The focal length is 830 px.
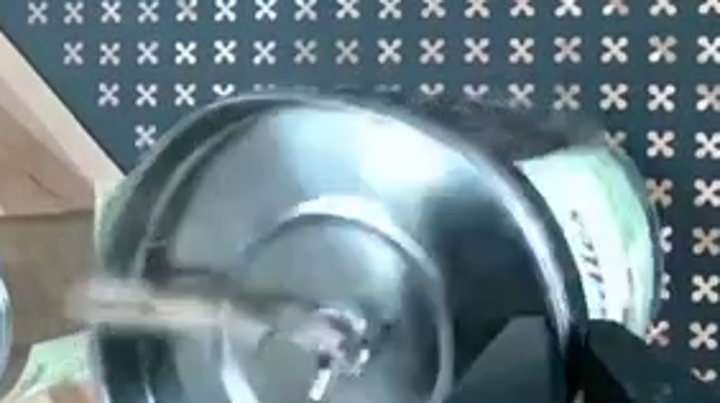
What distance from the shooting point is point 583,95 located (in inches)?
7.50

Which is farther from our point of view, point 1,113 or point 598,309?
point 1,113

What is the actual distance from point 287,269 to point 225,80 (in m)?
0.114

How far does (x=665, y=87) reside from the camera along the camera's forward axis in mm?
184

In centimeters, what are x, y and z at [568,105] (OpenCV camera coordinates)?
(4.9, -2.3, 19.2)

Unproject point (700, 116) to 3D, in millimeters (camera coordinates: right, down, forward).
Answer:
(78, -20, 181)

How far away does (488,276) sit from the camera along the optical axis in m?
0.107

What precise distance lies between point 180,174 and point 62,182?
302 millimetres

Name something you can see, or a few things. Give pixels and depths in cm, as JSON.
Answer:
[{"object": "silvery tin holder", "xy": [335, 340], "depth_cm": 11.6}]

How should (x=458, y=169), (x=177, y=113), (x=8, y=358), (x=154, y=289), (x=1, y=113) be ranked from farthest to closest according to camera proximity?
(x=1, y=113) → (x=8, y=358) → (x=177, y=113) → (x=154, y=289) → (x=458, y=169)

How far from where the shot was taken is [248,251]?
0.122m

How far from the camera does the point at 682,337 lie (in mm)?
184

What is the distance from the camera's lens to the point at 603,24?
188 millimetres

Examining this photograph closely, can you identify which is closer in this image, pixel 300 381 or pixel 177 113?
pixel 300 381

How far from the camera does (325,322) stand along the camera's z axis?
0.116 meters

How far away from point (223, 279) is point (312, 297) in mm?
14

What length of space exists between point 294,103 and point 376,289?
0.027 metres

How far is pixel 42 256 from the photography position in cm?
33.6
